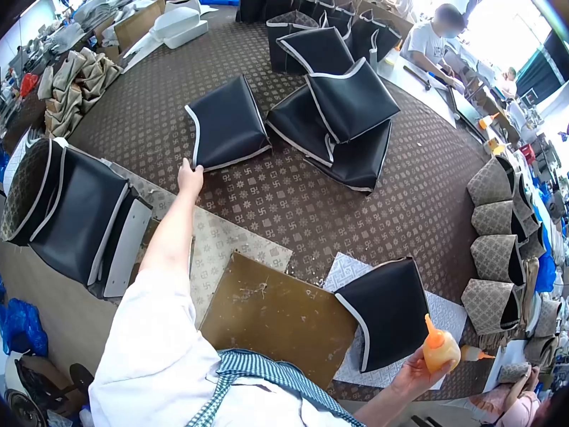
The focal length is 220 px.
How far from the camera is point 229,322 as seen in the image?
0.50 metres

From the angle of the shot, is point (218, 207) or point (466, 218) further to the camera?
point (466, 218)

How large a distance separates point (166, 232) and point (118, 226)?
241 millimetres

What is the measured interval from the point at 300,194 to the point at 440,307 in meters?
0.66

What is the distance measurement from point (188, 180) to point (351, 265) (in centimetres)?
49.6

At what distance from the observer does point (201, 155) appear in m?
0.60

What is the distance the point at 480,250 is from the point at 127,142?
1.44 meters

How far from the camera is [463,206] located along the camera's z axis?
0.73 metres

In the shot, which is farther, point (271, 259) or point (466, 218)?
point (466, 218)

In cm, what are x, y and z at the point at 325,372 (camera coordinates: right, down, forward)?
(11.6, 44.5, 48.3)

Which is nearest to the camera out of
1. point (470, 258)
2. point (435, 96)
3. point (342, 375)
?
point (342, 375)

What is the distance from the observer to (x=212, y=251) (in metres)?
0.56

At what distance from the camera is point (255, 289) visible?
538 millimetres

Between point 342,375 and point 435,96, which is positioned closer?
point 342,375

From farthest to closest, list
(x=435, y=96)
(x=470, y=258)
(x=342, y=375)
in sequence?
1. (x=435, y=96)
2. (x=470, y=258)
3. (x=342, y=375)

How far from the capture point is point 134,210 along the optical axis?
1.535 ft

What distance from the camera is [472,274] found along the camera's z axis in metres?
0.64

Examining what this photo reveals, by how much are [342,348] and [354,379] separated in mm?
128

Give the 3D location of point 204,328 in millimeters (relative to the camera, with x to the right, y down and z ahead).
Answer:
(-207, 302, 485)

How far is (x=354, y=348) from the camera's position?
1.715 feet

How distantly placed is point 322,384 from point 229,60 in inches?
50.16

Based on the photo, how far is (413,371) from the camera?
0.877ft

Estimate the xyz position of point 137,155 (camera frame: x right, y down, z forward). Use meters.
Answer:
(-0.521, -0.207, 0.624)
